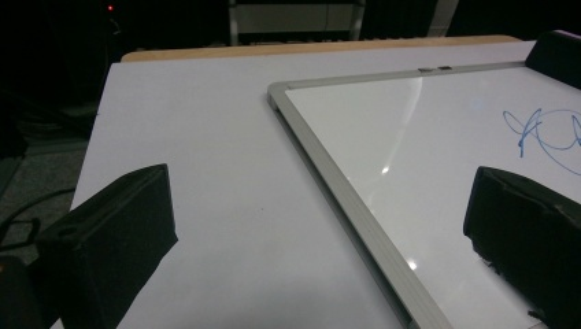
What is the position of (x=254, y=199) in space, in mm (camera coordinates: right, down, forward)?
(-26, 25, 215)

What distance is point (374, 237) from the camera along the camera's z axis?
181 millimetres

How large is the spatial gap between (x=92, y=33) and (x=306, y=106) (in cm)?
157.3

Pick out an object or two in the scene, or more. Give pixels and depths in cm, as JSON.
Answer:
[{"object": "scribble", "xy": [541, 133], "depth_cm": 29.2}]

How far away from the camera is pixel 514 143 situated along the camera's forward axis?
0.275 metres

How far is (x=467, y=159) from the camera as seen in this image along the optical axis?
0.829 ft

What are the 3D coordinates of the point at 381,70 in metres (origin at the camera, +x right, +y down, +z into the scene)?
(0.124, -0.129, 0.405)

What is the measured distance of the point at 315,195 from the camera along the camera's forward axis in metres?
0.221

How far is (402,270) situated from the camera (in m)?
0.165

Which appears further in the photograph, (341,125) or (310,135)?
(341,125)

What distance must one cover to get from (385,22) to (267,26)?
0.774m

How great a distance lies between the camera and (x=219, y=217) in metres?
0.201

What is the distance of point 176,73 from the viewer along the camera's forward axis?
14.50 inches

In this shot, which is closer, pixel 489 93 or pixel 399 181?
pixel 399 181

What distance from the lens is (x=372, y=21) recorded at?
1885 millimetres

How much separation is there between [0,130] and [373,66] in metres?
1.572

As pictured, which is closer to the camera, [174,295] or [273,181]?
[174,295]

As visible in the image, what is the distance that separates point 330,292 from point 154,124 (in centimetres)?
22.2
